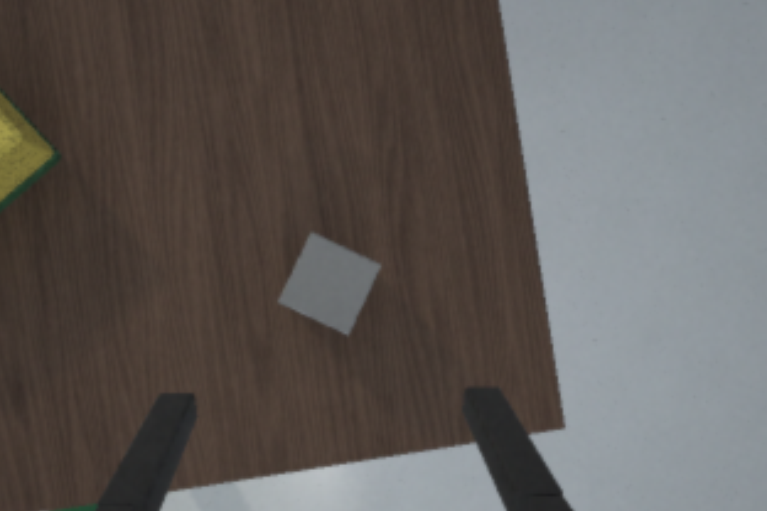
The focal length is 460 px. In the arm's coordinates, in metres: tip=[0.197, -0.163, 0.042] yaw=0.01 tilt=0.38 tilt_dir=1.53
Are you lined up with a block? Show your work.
Block: pixel (330, 283)
Going straight down, the gripper lands at: (323, 342)
Error right in the picture ≈ 0.003 m
Error up in the picture ≈ 0.027 m
Picture right, in the arm's axes = (cos(yaw), sin(yaw)) = (cos(0.01), sin(0.01)) = (1.000, 0.010)
Picture up, in the arm's axes = (-sin(yaw), cos(yaw)) = (-0.010, 1.000)
Move = error right × picture right + error up × picture up = 0.003 × (1.000, 0.010) + 0.027 × (-0.010, 1.000) = (0.003, 0.027) m
Target = tip + move = (0.197, -0.163) + (0.003, 0.027) = (0.200, -0.136) m
Length of the move = √(0.003² + 0.027²) = 0.027 m
Lined up (within 0.02 m)? 0.027 ≥ 0.02, so no
